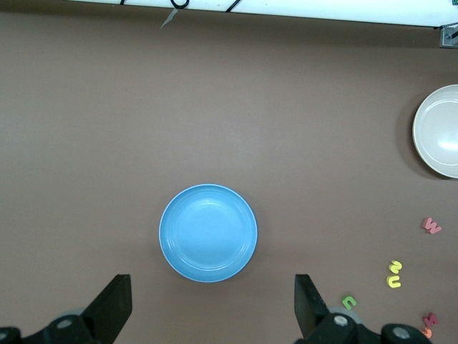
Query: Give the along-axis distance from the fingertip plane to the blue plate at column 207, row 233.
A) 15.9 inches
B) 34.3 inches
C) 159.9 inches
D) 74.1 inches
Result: A)
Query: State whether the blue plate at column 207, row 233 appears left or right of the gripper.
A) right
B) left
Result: B)
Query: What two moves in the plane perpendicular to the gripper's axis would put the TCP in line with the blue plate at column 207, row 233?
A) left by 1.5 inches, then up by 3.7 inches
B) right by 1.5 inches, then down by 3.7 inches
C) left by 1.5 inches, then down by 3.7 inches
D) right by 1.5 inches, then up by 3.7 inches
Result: C)
